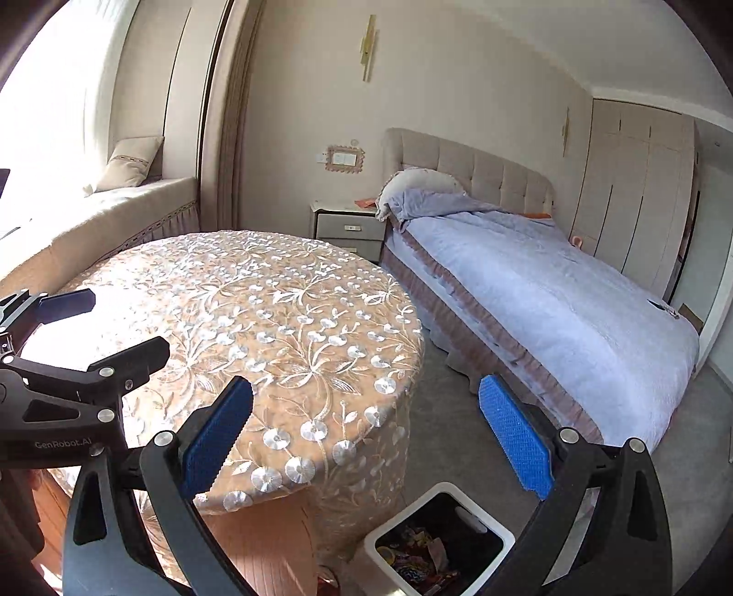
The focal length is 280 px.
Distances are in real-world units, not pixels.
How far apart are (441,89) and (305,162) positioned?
124.3 cm

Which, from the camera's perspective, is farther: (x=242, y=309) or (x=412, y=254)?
(x=412, y=254)

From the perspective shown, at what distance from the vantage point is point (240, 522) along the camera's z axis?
6.52 inches

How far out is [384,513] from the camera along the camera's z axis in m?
0.376

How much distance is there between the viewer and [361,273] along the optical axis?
588 millimetres

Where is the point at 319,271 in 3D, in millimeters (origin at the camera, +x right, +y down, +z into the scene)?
(-93, -61, 570)

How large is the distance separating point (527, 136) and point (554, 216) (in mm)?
985

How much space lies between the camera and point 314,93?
1.558 m

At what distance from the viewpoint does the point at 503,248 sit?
3.854 ft

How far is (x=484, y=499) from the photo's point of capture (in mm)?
633

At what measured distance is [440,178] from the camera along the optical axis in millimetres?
1805

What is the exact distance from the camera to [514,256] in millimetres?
1086

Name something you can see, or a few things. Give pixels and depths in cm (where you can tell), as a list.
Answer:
- round table [257,321]: 38.5 cm
- white bin [500,532]
- cushioned window seat [115,206]
- bed [550,303]: 73.2 cm
- nightstand [351,229]: 172.8 cm

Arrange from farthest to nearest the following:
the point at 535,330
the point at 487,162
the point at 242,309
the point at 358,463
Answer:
the point at 487,162 → the point at 535,330 → the point at 242,309 → the point at 358,463

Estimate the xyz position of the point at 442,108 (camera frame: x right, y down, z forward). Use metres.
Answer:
(0.611, -1.535, 1.807)

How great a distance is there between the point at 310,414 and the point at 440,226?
4.346 ft

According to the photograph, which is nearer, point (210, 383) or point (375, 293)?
point (210, 383)

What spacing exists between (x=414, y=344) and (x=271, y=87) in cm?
199.1
